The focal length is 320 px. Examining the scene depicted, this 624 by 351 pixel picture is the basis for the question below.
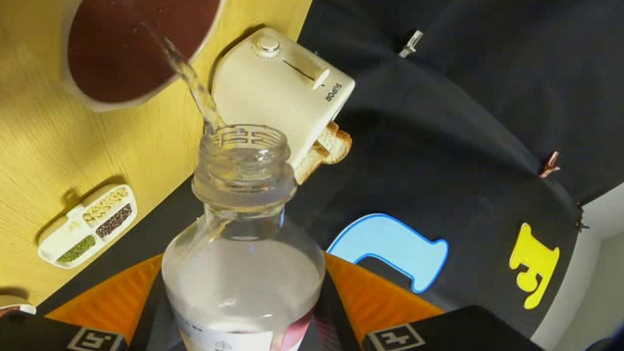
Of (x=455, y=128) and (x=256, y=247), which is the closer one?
(x=256, y=247)

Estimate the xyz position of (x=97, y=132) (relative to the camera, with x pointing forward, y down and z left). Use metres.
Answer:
(0.254, -0.040, 0.198)

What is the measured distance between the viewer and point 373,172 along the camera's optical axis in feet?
2.60

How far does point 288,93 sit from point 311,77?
0.127ft

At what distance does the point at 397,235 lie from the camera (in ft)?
2.40

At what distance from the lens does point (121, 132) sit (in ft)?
0.96

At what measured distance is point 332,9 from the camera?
0.95m

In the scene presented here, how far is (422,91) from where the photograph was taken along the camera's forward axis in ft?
3.22

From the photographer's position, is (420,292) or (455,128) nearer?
(420,292)

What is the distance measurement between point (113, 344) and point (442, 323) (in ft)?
0.30

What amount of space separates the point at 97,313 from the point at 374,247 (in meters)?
0.66

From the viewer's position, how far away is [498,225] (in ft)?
2.87

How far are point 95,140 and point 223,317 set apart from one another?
254 millimetres

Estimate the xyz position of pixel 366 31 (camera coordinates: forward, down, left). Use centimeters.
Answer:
(96.5, -53.0, -20.0)

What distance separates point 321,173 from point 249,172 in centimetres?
64.1

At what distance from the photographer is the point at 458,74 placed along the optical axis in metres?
0.96

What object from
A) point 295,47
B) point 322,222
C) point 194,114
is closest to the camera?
point 295,47

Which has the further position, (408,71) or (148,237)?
(408,71)

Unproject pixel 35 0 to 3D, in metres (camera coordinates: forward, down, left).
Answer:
(0.055, -0.056, 0.080)

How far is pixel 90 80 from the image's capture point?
0.09m

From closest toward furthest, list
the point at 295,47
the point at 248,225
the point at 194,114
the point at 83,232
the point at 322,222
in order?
1. the point at 248,225
2. the point at 83,232
3. the point at 295,47
4. the point at 194,114
5. the point at 322,222

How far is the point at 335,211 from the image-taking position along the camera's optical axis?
27.80 inches

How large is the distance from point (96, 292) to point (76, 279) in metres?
0.52
